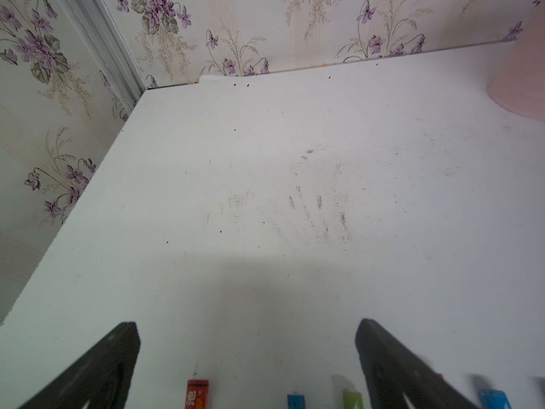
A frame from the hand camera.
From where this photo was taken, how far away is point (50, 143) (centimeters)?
Around 28.7 centimeters.
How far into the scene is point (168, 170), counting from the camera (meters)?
0.270 meters or so.
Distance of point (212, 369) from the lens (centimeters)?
About 15.1 centimeters from the camera.
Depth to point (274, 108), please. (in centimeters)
32.4 centimeters from the camera.
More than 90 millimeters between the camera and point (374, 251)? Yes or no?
Yes
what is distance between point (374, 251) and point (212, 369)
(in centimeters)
I get 14.3 centimeters.
